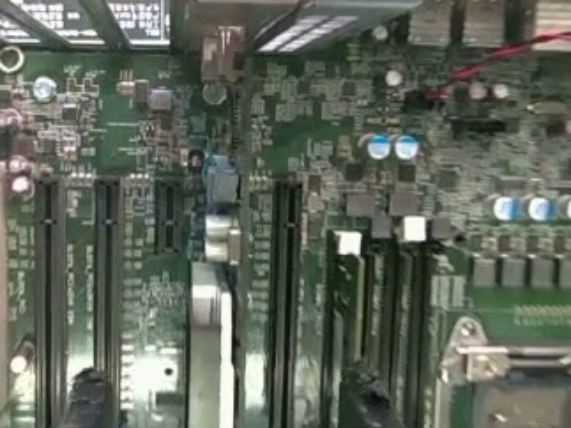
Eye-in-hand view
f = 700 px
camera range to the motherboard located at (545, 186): 260 millimetres
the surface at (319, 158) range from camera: 246 millimetres
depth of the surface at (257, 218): 244 millimetres
